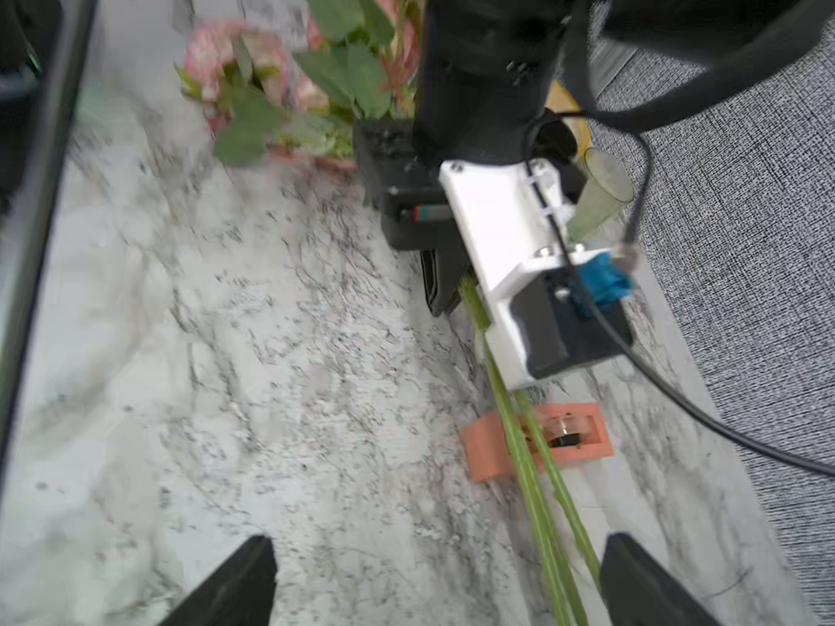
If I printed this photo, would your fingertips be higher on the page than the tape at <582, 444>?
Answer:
No.
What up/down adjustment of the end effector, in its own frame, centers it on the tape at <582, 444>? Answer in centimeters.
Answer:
Move 15.1 centimeters down.
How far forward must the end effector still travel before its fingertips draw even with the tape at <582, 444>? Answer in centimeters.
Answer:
21.1 centimeters along the approach axis.
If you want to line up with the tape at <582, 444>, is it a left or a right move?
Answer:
Looks like right.
